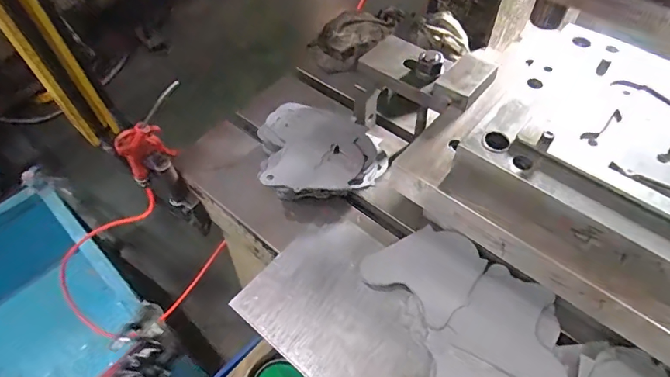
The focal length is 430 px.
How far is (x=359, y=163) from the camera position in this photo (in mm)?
602

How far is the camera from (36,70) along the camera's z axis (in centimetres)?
58.9

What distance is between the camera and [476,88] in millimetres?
557

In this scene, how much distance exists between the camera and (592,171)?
43.5 cm

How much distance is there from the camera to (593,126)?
46.9 cm

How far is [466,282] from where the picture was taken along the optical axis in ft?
1.823

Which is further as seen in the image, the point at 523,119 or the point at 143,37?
the point at 143,37

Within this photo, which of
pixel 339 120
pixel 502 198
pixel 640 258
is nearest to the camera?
pixel 640 258

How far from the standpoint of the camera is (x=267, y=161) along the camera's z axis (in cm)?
63.8

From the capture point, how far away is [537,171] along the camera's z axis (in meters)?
0.438

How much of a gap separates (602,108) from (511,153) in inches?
5.11

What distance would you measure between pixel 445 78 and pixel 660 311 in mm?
347

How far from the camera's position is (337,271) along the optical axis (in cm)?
59.1

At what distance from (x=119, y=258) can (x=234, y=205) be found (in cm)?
110.7

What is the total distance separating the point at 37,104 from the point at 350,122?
240.5cm

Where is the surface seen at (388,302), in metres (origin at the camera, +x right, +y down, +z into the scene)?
(0.070, 0.148, 0.559)

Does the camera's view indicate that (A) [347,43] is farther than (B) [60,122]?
No

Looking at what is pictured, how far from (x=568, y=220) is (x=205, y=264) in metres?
0.805

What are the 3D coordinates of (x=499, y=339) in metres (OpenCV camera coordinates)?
(0.194, 0.178, 0.511)

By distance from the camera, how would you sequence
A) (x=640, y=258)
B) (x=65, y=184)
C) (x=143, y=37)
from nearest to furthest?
(x=640, y=258), (x=65, y=184), (x=143, y=37)

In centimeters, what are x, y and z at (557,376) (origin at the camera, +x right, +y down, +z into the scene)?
(24.8, 20.9, 48.0)

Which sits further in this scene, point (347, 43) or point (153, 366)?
point (347, 43)

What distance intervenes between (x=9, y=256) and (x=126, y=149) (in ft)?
3.459
